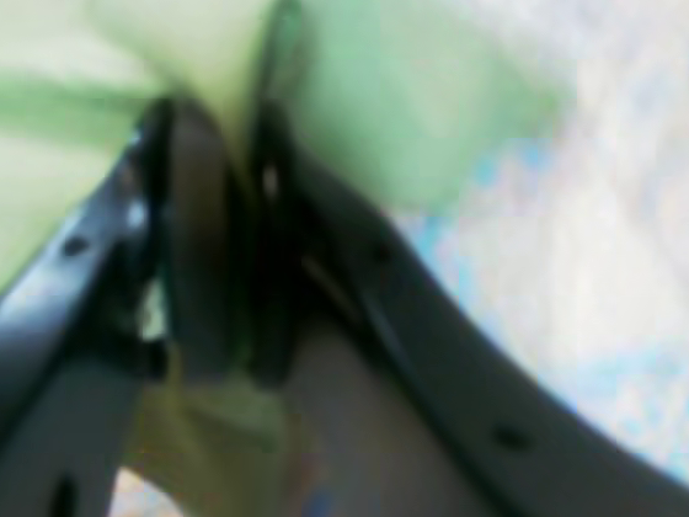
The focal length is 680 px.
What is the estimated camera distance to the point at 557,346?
0.378 meters

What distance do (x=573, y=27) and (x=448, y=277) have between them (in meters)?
0.199

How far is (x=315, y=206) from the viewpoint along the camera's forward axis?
9.1 centimetres

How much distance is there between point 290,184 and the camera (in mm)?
97

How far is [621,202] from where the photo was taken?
409 millimetres

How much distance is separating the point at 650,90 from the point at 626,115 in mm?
23

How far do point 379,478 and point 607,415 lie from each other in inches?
12.23

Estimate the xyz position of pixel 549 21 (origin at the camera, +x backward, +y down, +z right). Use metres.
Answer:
(-0.471, -0.161, 0.135)

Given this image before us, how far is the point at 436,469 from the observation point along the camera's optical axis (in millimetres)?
64

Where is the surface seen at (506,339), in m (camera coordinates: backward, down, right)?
(-0.383, 0.041, 0.082)

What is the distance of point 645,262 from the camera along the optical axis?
39.3 centimetres

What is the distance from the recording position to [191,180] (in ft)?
0.306

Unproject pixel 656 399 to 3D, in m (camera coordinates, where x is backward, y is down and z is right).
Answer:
(-0.363, 0.065, 0.145)

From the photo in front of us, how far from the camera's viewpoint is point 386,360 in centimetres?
7.2

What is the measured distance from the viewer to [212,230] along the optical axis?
0.301ft
